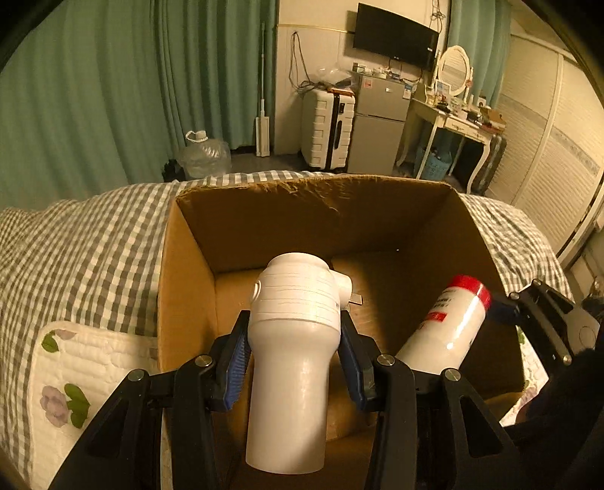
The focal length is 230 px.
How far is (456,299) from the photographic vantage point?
0.358 ft

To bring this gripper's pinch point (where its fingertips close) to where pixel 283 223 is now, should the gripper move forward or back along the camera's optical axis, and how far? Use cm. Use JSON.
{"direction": "forward", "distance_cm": 3.6}

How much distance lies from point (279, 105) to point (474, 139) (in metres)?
1.672

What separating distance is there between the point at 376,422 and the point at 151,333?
221mm

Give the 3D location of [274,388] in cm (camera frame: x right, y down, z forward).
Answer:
(-0.7, 5.0, 7.8)

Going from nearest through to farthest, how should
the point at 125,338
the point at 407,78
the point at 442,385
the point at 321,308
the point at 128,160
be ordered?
the point at 442,385, the point at 321,308, the point at 125,338, the point at 128,160, the point at 407,78

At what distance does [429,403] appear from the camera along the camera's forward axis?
62 millimetres

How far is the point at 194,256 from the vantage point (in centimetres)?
15.2

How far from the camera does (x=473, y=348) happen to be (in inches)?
5.64

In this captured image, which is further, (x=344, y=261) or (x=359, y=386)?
(x=344, y=261)

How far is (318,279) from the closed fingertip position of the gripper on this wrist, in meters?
0.039

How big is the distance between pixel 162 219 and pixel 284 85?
1.762 metres

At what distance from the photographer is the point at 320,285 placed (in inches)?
4.02

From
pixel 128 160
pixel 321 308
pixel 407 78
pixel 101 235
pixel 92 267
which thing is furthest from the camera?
pixel 407 78

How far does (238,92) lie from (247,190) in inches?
75.57

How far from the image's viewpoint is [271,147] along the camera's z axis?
1.911 m

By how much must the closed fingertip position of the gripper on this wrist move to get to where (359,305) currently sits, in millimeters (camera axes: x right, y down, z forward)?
(65, 11, 85)

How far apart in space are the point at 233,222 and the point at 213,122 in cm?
195.8

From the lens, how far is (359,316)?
0.211 metres

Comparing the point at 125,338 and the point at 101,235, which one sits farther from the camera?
the point at 101,235

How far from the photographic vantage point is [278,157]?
188.2 cm

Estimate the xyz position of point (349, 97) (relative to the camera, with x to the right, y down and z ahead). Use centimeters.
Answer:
(36.4, -103.2, 119.4)

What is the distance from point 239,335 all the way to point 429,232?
199 millimetres

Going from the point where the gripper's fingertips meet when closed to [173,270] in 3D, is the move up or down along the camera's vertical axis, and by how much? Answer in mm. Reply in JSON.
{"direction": "up", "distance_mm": 28}

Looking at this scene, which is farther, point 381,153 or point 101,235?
point 381,153

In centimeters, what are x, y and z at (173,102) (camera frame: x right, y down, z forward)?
(-96.8, -126.7, 138.7)

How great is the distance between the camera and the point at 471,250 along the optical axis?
15.1cm
